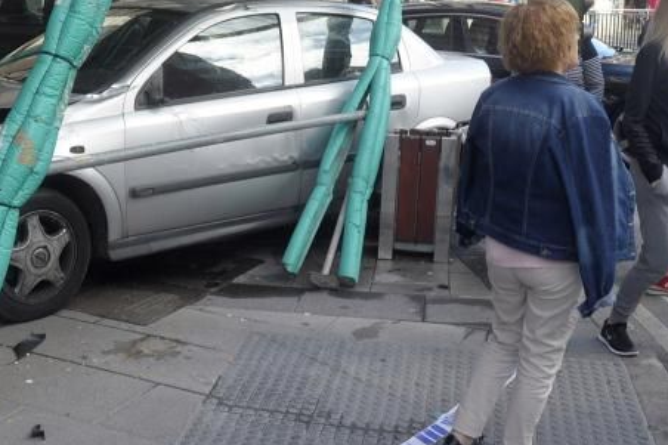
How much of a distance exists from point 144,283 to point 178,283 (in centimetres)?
20

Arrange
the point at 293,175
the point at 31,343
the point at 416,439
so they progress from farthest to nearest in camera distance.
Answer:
the point at 293,175, the point at 31,343, the point at 416,439

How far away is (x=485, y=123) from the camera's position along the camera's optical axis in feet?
12.1

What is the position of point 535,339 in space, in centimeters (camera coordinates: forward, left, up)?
(367, -69, -40)

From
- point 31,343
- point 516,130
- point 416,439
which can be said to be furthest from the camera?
point 31,343

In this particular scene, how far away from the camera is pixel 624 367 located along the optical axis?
5091mm

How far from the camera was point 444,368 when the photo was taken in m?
4.97

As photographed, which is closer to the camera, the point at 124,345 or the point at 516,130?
the point at 516,130

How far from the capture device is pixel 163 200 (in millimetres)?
5793

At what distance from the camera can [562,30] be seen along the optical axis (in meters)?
3.59

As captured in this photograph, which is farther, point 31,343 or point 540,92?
point 31,343

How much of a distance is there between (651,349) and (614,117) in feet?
18.8

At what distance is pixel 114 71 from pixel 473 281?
2431 mm

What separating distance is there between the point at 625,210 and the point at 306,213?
2.70 meters

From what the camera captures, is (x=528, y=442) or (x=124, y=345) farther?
(x=124, y=345)

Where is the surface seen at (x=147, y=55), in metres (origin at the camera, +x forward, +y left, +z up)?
(5.83, 1.04, 0.93)

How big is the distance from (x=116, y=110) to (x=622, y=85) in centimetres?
701

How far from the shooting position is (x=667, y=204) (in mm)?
5088

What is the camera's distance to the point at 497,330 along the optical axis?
3.80 m

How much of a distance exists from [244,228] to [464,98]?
2.08 metres

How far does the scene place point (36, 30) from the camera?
16140 mm

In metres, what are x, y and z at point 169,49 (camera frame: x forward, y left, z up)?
(5.88, 0.92, 0.97)

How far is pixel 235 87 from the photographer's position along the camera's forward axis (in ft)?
20.2
